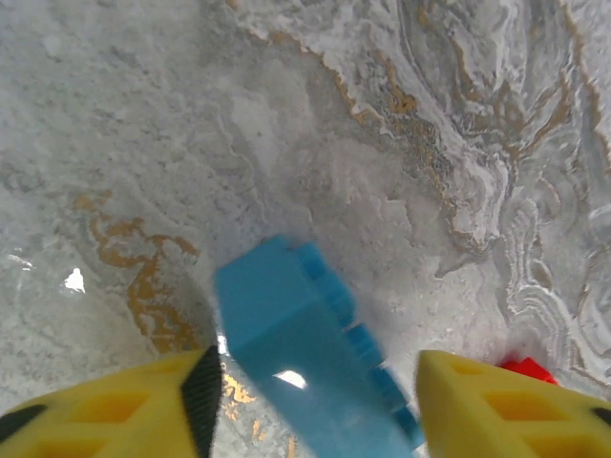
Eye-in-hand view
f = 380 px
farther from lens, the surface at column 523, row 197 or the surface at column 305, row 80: the surface at column 523, row 197
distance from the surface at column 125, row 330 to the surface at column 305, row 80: 7.3cm
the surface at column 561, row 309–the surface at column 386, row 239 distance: 8.3cm
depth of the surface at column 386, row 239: 10.3cm
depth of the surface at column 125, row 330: 9.0cm
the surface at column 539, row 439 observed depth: 5.6cm
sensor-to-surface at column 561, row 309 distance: 13.5cm
